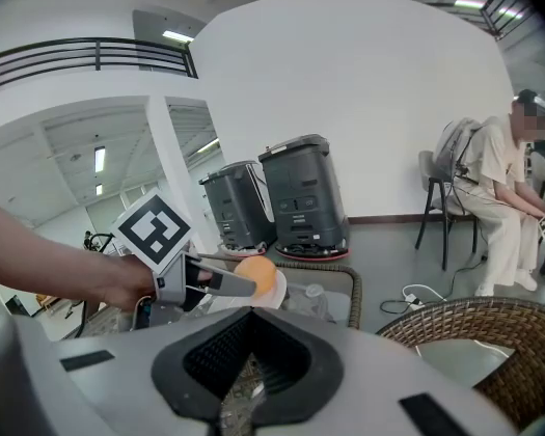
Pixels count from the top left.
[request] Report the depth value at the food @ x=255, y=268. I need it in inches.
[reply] I'd estimate 9.1 in.
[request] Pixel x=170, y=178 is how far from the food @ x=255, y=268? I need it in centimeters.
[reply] Approximately 198.6 cm.
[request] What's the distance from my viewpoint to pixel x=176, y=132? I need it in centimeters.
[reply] I'd say 295.9 cm.
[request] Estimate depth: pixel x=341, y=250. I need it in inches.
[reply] 50.9 in from the camera.
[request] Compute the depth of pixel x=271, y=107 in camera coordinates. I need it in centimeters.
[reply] It's 172.1 cm away.
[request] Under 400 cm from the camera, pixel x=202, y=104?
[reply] yes
